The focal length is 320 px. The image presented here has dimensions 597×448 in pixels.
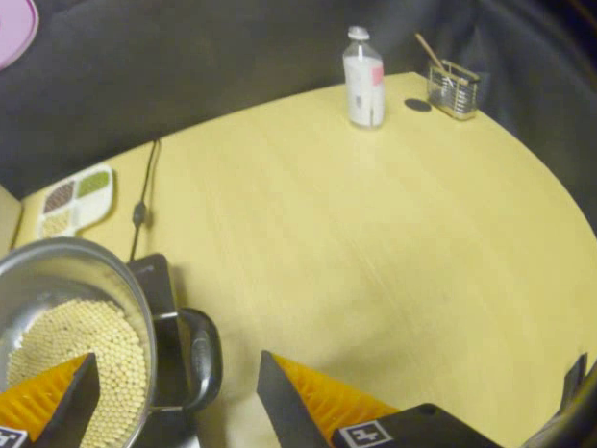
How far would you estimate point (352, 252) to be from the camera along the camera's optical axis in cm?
33.1

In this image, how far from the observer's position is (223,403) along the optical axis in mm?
224

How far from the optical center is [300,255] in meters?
0.330

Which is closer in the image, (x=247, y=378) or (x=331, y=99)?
(x=247, y=378)

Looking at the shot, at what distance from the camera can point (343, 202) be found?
1.243ft

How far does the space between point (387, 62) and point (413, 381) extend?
0.667m

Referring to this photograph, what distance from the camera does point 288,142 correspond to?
463 mm

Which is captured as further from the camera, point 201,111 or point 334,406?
point 201,111

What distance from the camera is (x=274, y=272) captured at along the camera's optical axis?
0.317 meters

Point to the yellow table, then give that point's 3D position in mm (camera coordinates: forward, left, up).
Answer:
(376,250), at (332, -88, -31)

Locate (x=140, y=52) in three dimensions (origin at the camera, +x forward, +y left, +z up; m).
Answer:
(0.361, 0.209, 0.310)

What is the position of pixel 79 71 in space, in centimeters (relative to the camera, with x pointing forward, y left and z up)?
(32.8, 30.3, 28.2)

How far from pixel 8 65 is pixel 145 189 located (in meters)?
0.332

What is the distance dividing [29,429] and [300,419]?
9.5 cm

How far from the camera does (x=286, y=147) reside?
455 mm

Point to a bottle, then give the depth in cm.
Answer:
(362, 76), 39.7 cm

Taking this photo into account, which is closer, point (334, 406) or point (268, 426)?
point (334, 406)

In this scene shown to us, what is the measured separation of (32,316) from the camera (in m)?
0.193

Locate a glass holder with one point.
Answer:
(451, 89)

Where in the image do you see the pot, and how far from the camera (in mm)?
[11, 307], 182 mm

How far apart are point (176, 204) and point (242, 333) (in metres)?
0.220
